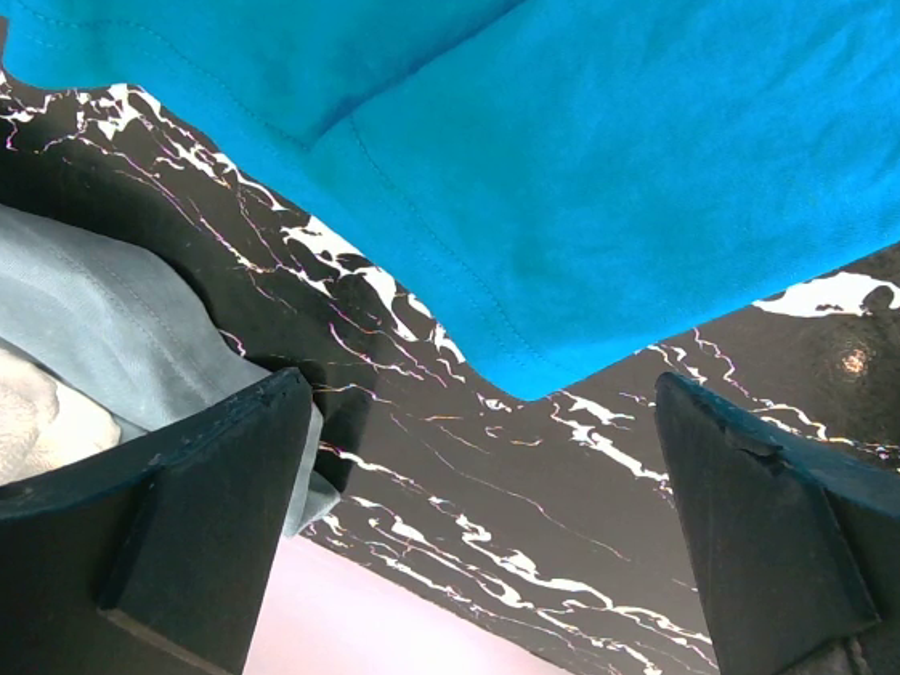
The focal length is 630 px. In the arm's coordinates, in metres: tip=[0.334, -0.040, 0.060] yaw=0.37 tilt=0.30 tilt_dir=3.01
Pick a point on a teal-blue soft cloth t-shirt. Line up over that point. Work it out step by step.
Teal-blue soft cloth t-shirt: at (600, 129)
Where the gripper would land: (520, 285)
Error right in the picture: about 0.016 m
Error up in the picture: about 0.047 m
Picture right, in the arm's axes = (cos(yaw), sin(yaw)) = (cos(0.37), sin(0.37)) = (0.932, 0.362)
Picture up, in the arm's axes = (-sin(yaw), cos(yaw)) = (-0.362, 0.932)
Move = error right * picture right + error up * picture up = 0.016 * (0.932, 0.362) + 0.047 * (-0.362, 0.932) = (-0.002, 0.050) m
New position = tip + move = (0.334, -0.040) + (-0.002, 0.050) = (0.332, 0.010) m
Length of the move = sqrt((-0.002)^2 + 0.050^2) = 0.050 m
Lined up to begin with (within 0.02 m)? 0.050 >= 0.02, so no
